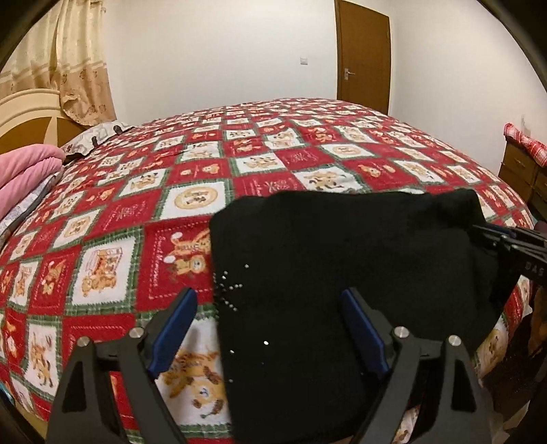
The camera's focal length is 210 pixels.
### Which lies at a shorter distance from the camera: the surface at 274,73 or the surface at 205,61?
The surface at 205,61

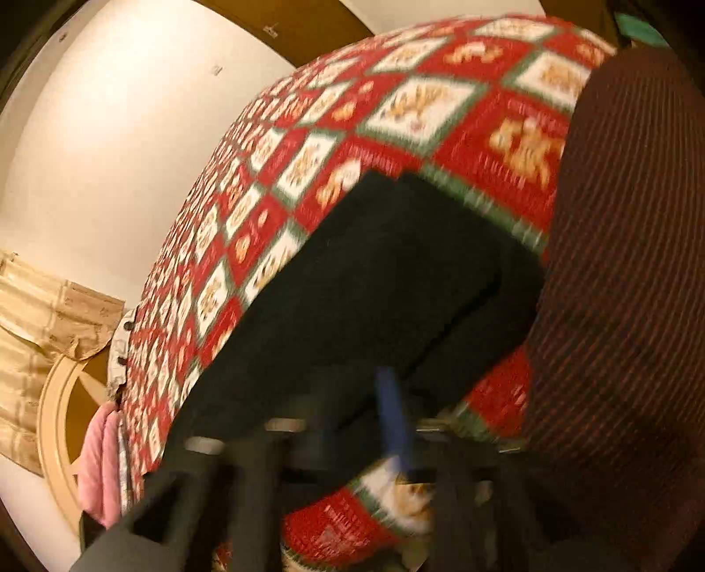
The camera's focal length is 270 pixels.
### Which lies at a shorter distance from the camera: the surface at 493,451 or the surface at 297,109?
The surface at 493,451

